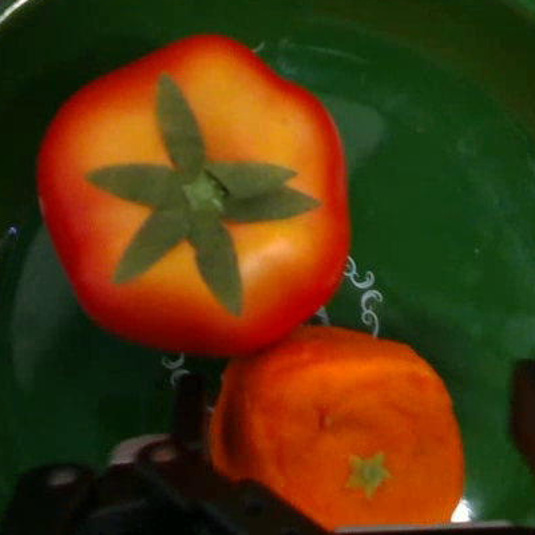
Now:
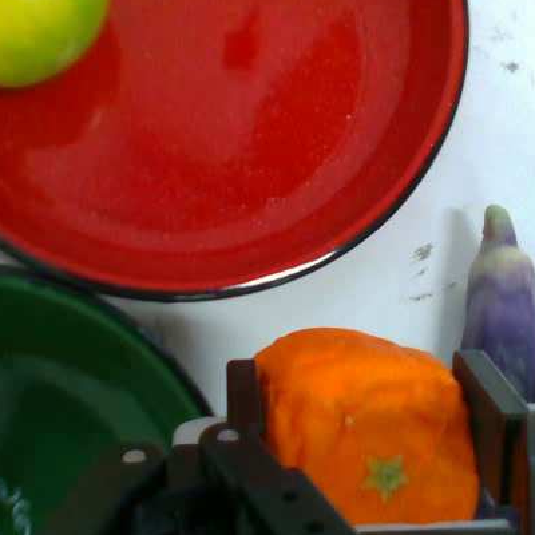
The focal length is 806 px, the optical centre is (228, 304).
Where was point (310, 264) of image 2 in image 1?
out of view
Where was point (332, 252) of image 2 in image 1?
out of view
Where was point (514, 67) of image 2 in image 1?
out of view
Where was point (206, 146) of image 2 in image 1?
out of view
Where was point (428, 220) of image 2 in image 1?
out of view
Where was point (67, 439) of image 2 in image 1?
[451, 222]
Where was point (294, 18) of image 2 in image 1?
out of view
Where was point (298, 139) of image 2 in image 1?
out of view
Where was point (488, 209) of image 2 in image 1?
out of view
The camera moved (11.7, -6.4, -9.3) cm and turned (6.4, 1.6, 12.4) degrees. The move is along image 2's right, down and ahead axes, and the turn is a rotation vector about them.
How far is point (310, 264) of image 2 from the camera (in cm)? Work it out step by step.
Match in image 1: out of view, so can't triangulate
Depth by eye: about 31.2 cm
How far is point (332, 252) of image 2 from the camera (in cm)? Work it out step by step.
Match in image 1: out of view, so can't triangulate
Depth by eye: about 31.4 cm
